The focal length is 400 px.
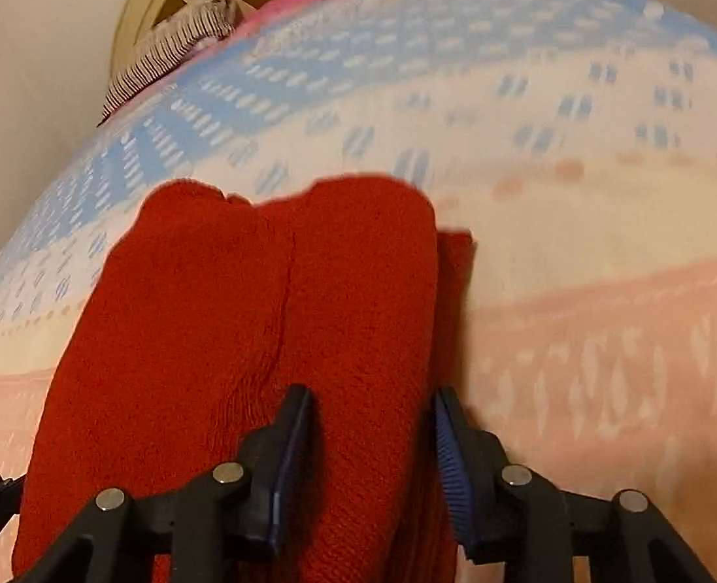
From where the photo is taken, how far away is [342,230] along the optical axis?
0.515 ft

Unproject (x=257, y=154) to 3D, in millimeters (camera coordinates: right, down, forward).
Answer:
(-82, -110, 305)

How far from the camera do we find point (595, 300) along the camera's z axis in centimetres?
12.8

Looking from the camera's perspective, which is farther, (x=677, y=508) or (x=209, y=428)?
(x=209, y=428)

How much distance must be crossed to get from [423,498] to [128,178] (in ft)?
1.733

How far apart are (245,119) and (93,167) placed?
20.28 inches

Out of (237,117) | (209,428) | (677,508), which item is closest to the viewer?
(677,508)

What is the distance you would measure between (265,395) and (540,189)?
0.147 metres

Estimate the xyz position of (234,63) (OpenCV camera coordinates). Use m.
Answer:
(-0.240, -0.439, 0.661)

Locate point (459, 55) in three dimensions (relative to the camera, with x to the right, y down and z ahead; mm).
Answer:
(87, -208, 303)

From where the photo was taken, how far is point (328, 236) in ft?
0.518

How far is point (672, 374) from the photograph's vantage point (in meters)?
0.099

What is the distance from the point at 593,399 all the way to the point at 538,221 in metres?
0.082

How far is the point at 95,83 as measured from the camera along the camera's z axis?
58.63 inches

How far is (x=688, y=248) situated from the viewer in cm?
12.0

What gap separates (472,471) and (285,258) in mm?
110

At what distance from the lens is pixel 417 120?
24.6cm

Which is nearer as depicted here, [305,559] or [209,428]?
[305,559]

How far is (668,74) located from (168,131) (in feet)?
1.982

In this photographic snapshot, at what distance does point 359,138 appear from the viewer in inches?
10.03

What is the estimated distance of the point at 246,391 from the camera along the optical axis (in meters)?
0.123

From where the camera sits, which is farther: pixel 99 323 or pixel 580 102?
pixel 580 102

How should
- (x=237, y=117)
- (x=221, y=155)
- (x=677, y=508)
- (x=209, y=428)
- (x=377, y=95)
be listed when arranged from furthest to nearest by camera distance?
1. (x=237, y=117)
2. (x=221, y=155)
3. (x=377, y=95)
4. (x=209, y=428)
5. (x=677, y=508)
